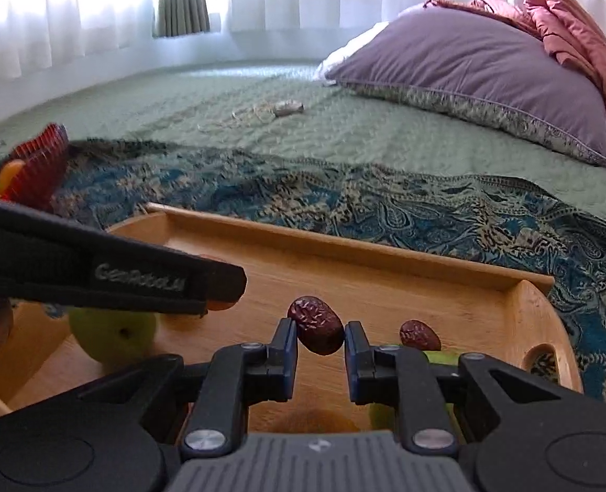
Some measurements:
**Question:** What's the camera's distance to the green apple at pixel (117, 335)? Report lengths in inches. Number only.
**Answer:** 8.1

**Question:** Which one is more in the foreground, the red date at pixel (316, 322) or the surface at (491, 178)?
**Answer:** red date at pixel (316, 322)

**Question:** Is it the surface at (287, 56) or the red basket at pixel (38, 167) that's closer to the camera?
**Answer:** red basket at pixel (38, 167)

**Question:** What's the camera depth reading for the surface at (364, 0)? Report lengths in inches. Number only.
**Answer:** 50.7

